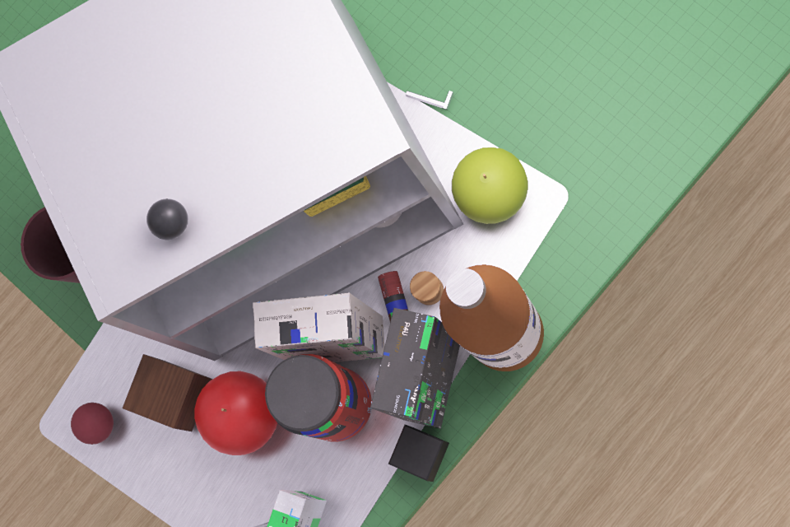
Taking the bottle at (x=491, y=317) as the closer one, how much farther is the spot at (x=254, y=408)? Round it. Reply in plain English.
Looks like 0.2 meters.

Based on this photo, what's the distance between the bottle at (x=491, y=317) and the block at (x=418, y=453)? Round it. Reply in plain English.
I get 0.2 meters.

Compute the depth of the ball at (x=91, y=423) in camera coordinates. Round it. Reply in plain English.
Its depth is about 1.5 meters.

Which of the spot at (x=323, y=106) or the spot at (x=43, y=209) is the shorter distance from the camera? Reply in plain English.
Closer: the spot at (x=323, y=106)

Range to the block at (x=418, y=453)? Round it. Reply in plain English.
Somewhere near 1.4 meters.

Along the viewing direction, how far away is the box at (x=319, y=328)? Round it. Reply in plain English.
It's about 1.3 meters away.

